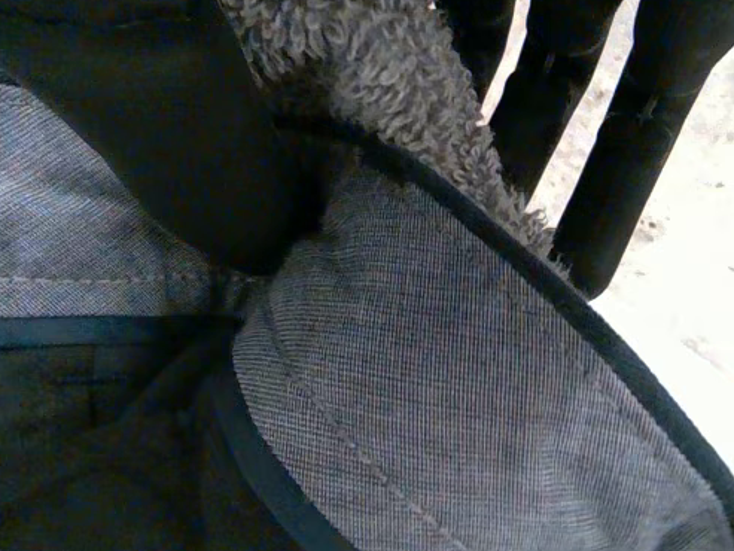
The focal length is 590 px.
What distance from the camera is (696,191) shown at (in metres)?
0.53

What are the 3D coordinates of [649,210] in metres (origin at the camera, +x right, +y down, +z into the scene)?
(0.272, -0.062, 0.551)

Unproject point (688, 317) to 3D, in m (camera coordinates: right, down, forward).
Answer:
(0.311, 0.041, 0.551)

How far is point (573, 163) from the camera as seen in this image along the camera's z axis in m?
0.58

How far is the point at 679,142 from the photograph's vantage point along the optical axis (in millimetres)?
526

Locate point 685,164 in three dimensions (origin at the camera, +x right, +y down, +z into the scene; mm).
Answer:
(294, -103, 526)

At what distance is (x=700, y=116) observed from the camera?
512 millimetres

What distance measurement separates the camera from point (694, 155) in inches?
20.53

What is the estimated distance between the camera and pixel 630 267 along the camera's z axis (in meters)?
0.57

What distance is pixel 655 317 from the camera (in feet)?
1.86

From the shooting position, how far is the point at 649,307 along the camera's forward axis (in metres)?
0.57

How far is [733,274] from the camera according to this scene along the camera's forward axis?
1.714 ft
